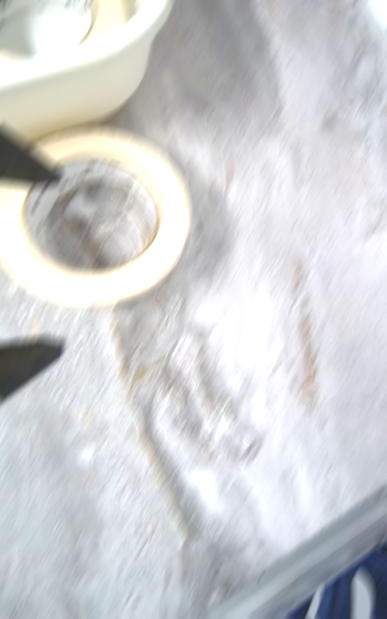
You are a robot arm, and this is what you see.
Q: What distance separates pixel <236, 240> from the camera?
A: 243 millimetres
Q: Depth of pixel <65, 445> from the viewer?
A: 234 millimetres
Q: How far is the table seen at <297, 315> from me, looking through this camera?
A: 249 millimetres
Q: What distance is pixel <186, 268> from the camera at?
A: 240 millimetres
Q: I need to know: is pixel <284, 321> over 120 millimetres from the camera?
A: yes
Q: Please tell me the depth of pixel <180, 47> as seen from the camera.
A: 238 millimetres
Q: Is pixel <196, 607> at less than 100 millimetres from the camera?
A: no
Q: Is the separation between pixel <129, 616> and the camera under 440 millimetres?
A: yes
